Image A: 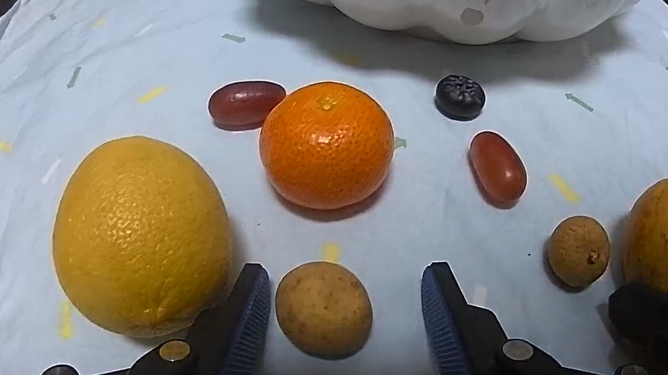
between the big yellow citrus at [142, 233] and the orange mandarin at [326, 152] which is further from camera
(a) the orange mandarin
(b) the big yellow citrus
a
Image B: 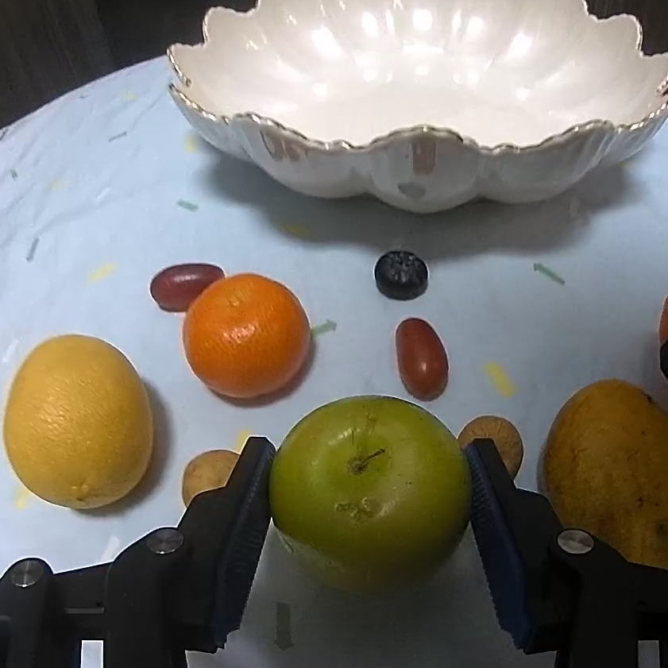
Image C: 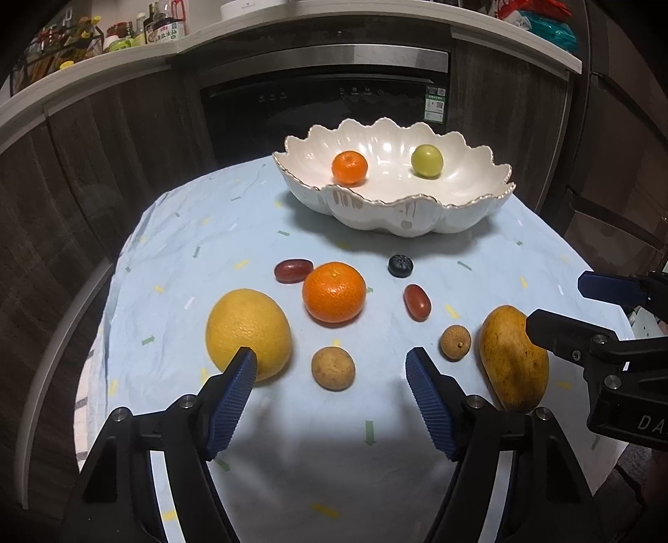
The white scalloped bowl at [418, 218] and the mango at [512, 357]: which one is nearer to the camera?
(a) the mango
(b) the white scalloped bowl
a
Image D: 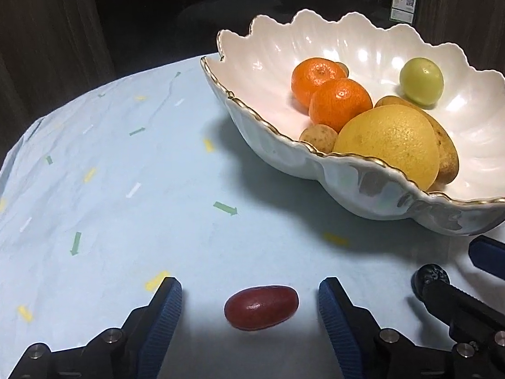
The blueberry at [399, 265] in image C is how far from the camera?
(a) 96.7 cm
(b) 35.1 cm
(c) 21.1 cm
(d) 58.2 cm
c
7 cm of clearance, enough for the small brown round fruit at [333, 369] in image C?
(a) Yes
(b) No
a
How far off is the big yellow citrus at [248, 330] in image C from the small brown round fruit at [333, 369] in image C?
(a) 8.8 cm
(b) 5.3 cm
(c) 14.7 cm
b
